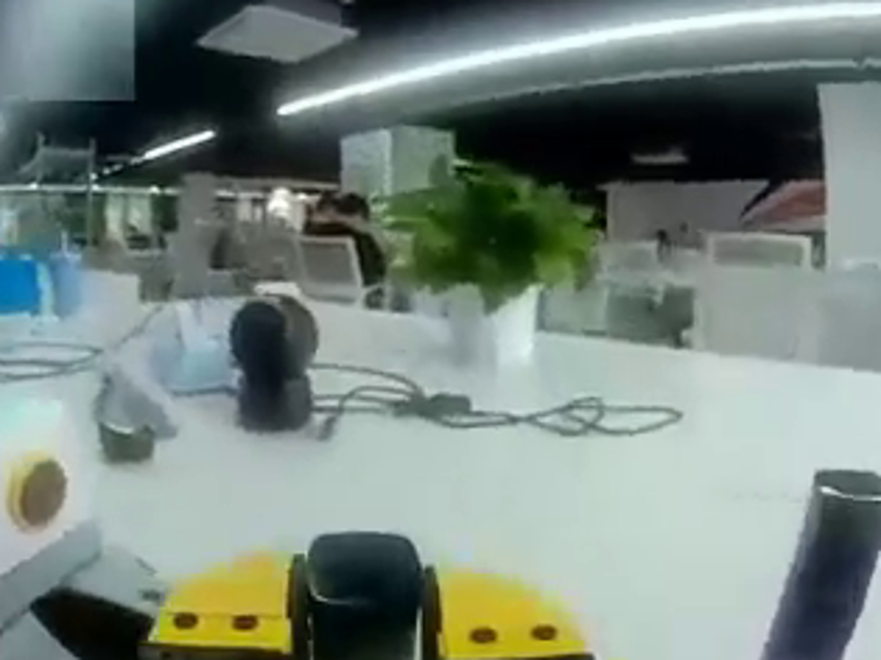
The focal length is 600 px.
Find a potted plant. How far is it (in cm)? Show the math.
Location: (493, 233)
Endpoints: (441, 292), (571, 204)
Apparent size = sqrt((571 - 441)^2 + (292 - 204)^2) = 157 px
True size ≈ 23.4 cm
Distance = focal length * true size / apparent size = 600 * 23.4 / 157 = 89.4 cm
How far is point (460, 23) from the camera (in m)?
3.74
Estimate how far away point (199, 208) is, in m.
5.22
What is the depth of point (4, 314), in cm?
104.4
